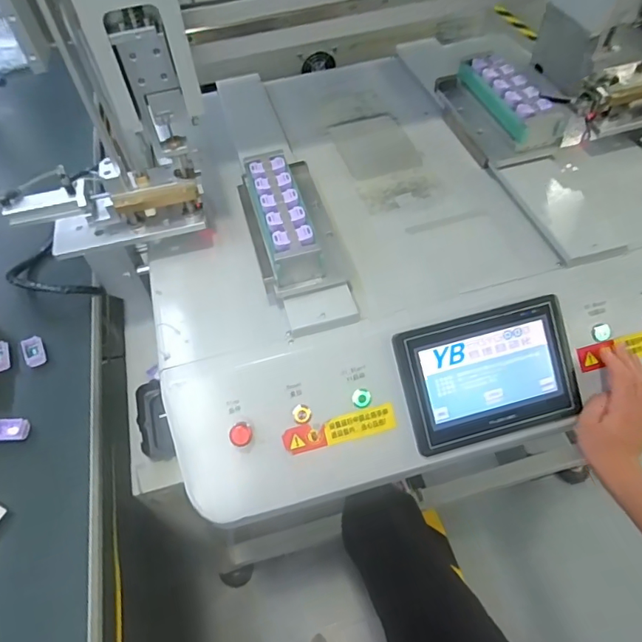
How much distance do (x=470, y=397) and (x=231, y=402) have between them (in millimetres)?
275

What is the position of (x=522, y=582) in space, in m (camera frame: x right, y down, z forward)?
(0.462, 0.602, 1.135)

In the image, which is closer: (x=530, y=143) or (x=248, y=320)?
(x=248, y=320)

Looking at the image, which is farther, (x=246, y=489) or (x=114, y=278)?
(x=114, y=278)

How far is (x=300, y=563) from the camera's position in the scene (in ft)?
3.603

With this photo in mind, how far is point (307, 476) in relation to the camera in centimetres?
54.4

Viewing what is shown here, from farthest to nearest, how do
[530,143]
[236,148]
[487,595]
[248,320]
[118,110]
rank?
[487,595] → [236,148] → [530,143] → [248,320] → [118,110]

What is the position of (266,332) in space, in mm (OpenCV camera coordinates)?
(-65, 13, 568)

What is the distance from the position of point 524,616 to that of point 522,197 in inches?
37.89

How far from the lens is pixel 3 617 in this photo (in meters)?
0.452

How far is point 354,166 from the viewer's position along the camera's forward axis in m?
0.743

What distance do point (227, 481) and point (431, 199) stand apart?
0.458m

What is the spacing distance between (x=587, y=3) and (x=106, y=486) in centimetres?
80.5

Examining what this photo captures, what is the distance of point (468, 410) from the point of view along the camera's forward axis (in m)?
0.571

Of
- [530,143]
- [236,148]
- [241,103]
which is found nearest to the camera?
[530,143]

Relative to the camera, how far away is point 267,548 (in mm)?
1066

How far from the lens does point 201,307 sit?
0.597 meters

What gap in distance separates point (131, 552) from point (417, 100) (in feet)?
3.441

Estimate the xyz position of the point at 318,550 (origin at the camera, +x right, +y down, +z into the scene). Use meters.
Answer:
(-0.009, 0.519, 1.100)

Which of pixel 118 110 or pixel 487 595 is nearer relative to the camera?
pixel 118 110

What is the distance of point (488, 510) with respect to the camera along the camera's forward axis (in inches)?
47.24

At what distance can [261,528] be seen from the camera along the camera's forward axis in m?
1.074

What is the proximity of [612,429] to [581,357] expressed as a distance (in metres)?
0.101
